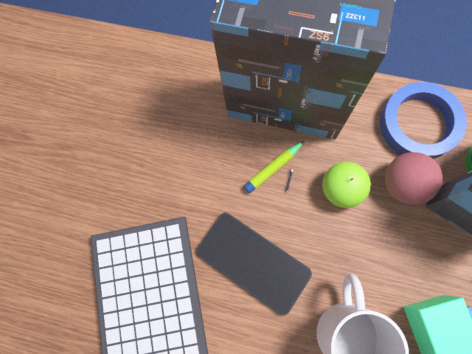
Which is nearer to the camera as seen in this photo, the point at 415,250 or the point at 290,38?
the point at 290,38

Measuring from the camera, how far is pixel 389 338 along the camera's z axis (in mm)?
421

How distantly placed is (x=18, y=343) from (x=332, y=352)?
1.311 ft

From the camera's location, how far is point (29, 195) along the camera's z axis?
0.540 metres

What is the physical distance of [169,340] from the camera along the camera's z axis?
0.466m

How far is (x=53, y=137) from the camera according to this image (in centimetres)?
56.0

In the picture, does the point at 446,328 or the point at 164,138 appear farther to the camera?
the point at 164,138

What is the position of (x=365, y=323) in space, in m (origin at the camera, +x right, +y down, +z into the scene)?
(0.162, 0.183, 0.470)

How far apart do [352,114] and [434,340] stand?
0.995 ft

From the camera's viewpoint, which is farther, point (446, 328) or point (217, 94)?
point (217, 94)

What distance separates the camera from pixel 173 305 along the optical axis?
47.6 centimetres

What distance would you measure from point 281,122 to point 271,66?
0.141 m

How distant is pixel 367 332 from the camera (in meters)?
0.468

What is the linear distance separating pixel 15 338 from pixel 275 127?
0.450 meters

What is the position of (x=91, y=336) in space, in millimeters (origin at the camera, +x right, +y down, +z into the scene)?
(-188, 207, 489)

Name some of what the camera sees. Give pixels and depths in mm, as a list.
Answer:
- box (299, 59): 364 mm
- mug (358, 327): 469 mm

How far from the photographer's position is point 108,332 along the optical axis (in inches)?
18.61

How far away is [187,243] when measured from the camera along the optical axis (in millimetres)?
498
